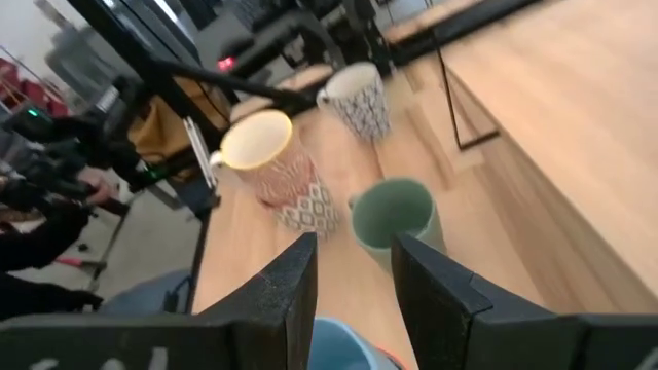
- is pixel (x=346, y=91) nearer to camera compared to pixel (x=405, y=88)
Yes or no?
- Yes
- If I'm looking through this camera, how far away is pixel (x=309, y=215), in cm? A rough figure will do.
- ~42 centimetres
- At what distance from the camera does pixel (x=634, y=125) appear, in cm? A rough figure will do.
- ~22 centimetres
